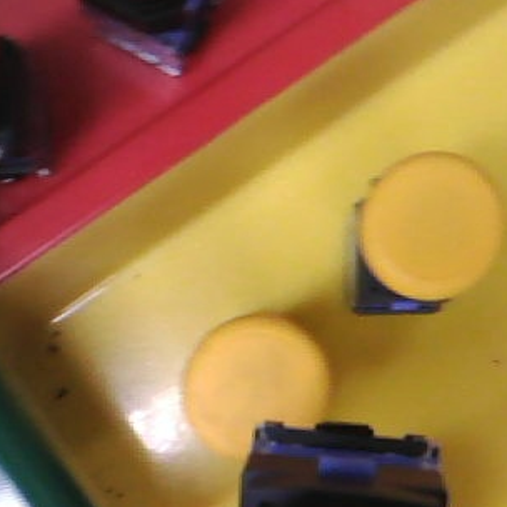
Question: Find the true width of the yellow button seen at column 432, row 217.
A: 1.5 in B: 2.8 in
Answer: A

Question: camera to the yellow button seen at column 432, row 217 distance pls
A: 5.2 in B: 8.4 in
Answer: B

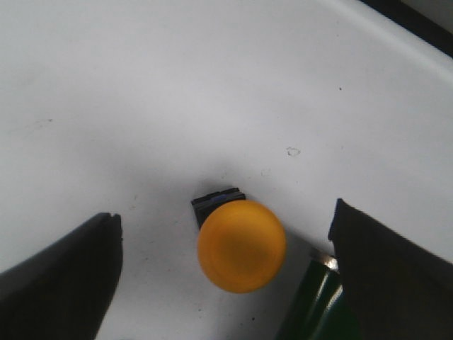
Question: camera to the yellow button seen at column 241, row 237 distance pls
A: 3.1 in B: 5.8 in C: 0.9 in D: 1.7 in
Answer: B

